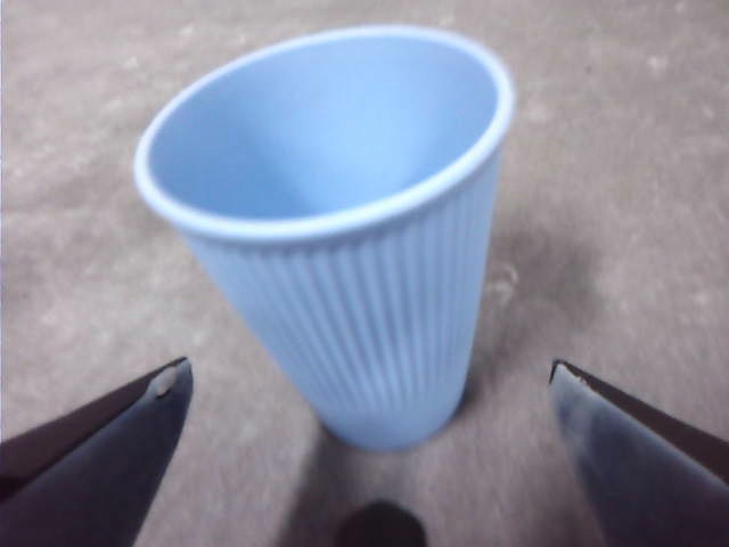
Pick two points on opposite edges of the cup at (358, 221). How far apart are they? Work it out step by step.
Physical size ≈ 7.5 cm
Endpoints: (242, 315), (514, 97)
Size in the image = √((514 - 242)² + (315 - 97)²) = 349 px
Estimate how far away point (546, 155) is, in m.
0.268
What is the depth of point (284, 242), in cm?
8.9
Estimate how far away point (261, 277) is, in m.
0.098
